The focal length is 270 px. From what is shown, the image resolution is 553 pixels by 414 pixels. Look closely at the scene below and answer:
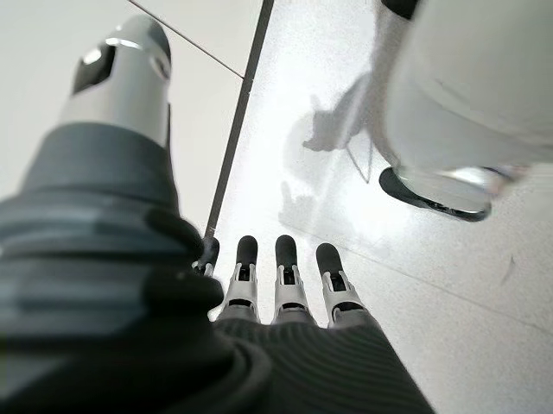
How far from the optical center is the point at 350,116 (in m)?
0.621

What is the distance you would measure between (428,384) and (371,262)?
295 millimetres

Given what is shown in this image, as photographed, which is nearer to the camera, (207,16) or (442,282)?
(207,16)

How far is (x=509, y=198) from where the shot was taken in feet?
1.814

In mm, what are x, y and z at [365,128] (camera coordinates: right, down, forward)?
(239, -140, 615)

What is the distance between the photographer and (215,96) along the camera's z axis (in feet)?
1.762

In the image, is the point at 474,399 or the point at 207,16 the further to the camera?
the point at 474,399

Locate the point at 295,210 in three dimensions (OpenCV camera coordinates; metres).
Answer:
(0.095, 0.047, 0.680)

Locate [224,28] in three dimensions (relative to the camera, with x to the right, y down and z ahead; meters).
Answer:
(-0.060, -0.288, 0.491)

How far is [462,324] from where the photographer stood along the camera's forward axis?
1.971 ft

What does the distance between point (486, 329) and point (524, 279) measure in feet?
0.426

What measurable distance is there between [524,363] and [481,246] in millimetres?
259

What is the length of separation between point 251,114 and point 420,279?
0.546 metres

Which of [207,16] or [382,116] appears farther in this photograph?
[382,116]

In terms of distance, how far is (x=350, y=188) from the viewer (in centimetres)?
63.7

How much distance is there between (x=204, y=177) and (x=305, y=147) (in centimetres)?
25.2

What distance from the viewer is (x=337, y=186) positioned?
64.5cm

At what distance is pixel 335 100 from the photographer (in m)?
0.626

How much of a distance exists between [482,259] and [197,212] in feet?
2.005

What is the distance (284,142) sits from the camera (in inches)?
26.36

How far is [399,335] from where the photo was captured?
640 mm
